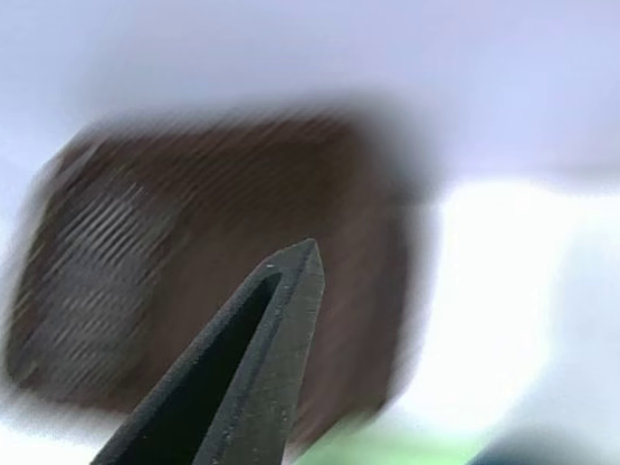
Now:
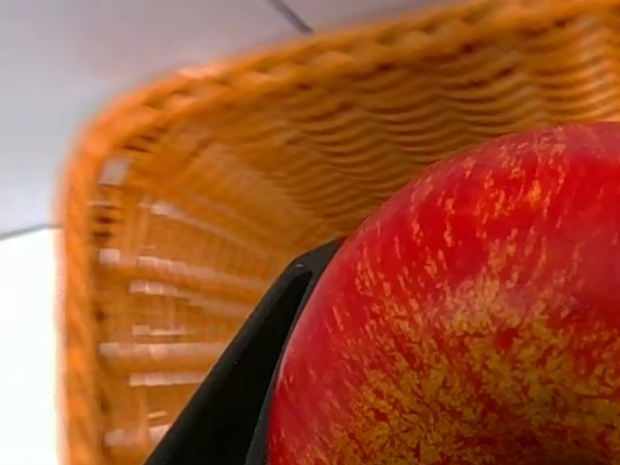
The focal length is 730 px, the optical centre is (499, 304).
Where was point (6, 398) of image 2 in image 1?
[598, 294]
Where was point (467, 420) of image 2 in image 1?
out of view
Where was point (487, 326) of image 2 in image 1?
out of view
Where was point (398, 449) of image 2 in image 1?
out of view
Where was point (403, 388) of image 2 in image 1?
out of view
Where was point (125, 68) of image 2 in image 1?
out of view
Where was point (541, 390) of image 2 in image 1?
out of view
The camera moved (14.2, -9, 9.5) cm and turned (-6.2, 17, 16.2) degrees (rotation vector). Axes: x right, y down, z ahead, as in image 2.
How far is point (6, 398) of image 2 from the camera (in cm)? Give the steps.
Match in image 1: (598, 294)
Lens distortion: too large to triangulate
Depth by eye: about 32.0 cm
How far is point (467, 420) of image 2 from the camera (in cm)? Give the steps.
Match in image 1: out of view, so can't triangulate
Depth by eye: about 7.1 cm
